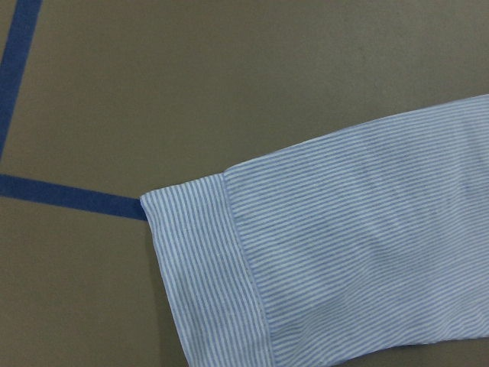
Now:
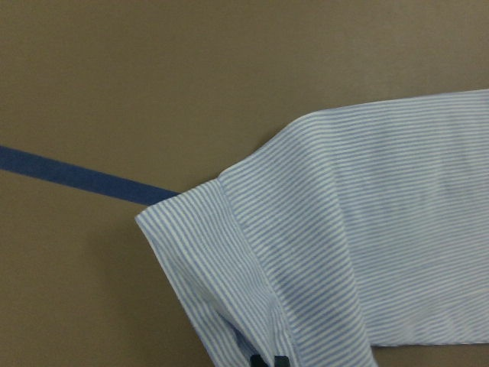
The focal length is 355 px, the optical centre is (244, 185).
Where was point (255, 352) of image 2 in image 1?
out of view
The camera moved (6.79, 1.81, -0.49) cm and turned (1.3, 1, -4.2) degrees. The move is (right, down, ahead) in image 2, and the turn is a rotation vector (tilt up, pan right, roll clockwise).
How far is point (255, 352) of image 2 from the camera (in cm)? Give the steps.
In image 1: out of view, so can't triangulate
Estimated depth ≈ 17.8 cm
